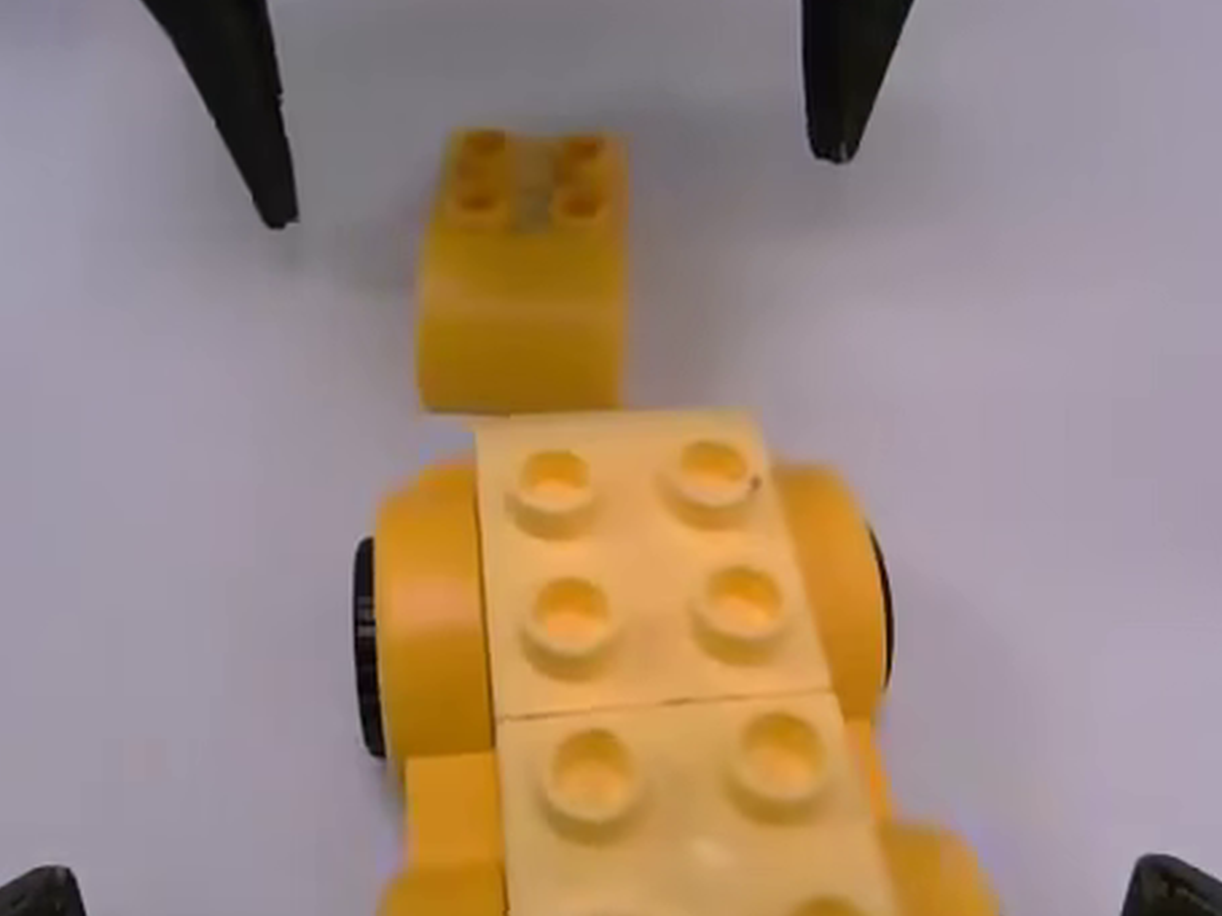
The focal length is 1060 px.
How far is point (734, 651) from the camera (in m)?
0.098
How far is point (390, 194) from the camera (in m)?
0.207
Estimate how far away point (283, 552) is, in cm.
15.3
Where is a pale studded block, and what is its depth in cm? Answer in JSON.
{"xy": [640, 570], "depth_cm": 10.5}
